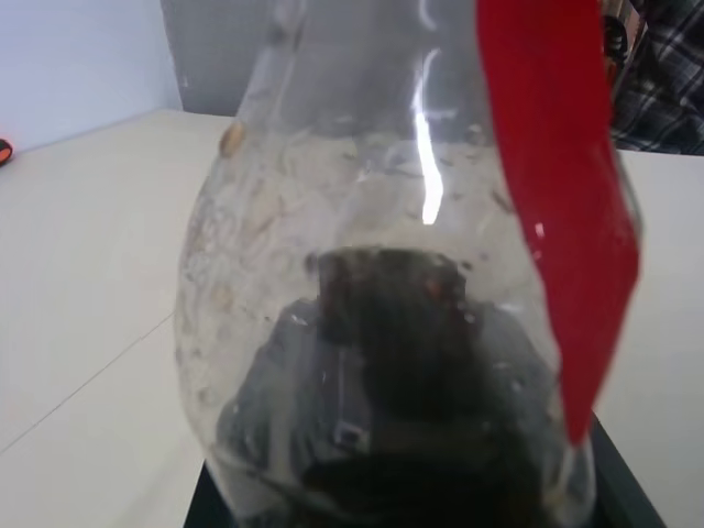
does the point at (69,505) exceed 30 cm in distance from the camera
No.
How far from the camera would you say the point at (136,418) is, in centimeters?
19.3 cm.
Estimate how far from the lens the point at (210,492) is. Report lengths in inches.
2.5 in.
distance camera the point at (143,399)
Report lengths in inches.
8.0 in.
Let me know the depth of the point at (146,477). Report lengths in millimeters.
168 mm.
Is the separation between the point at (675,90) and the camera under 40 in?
Yes.
